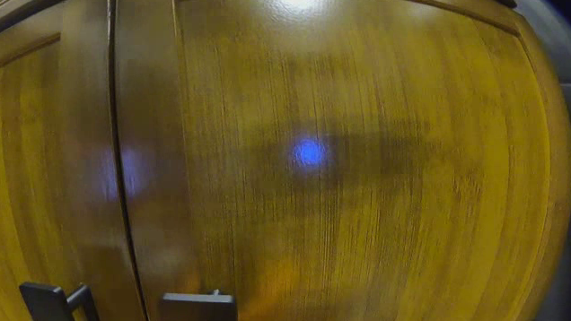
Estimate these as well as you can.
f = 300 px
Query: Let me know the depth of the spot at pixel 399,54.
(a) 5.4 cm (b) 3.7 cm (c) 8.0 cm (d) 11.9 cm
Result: (d)
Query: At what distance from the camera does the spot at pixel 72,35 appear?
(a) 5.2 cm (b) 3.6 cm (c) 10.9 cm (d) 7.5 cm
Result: (c)
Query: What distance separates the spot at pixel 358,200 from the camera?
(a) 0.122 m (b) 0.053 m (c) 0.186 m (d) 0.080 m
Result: (a)
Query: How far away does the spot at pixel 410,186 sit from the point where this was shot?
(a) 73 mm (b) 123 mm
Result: (b)
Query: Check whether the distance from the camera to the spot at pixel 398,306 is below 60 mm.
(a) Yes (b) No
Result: (b)
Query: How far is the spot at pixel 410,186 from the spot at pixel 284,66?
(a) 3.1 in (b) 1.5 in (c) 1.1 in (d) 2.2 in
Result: (a)
